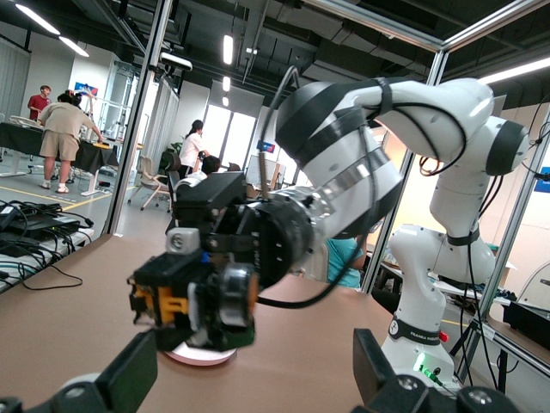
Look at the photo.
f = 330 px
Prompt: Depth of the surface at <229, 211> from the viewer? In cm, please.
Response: 30.7

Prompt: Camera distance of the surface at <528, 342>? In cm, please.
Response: 150.2

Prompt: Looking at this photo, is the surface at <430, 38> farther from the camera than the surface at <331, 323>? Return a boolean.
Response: True

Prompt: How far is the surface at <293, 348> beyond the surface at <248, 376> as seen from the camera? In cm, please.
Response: 16.4

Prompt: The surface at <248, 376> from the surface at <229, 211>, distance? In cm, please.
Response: 51.3

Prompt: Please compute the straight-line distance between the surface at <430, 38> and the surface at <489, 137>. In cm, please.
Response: 104.4

